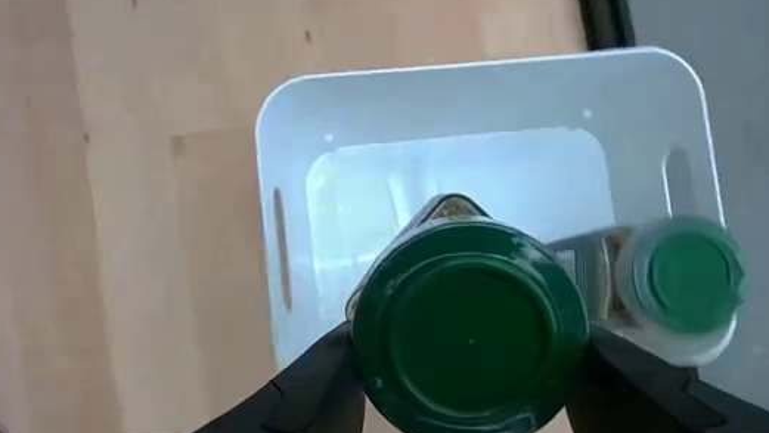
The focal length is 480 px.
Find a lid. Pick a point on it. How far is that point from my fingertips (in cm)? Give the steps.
Where the fingertips would meet: pixel (458, 340), depth ≈ 10.9 cm
Lid: pixel (471, 322), depth ≈ 8.9 cm
Ahead = object depth - fingertip depth = 8.9 - 10.9 = -2.0 cm
Right of the fingertips ≈ 0.1 cm
Down from the fingertips ≈ -0.7 cm
Total distance = sqrt(ahead^2 + right^2 + down^2) = sqrt((-2.0)^2 + 0.1^2 + (-0.7)^2) = 2.1 cm
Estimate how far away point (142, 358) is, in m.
0.263
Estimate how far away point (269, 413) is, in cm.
6.4
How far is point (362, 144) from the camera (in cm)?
27.2
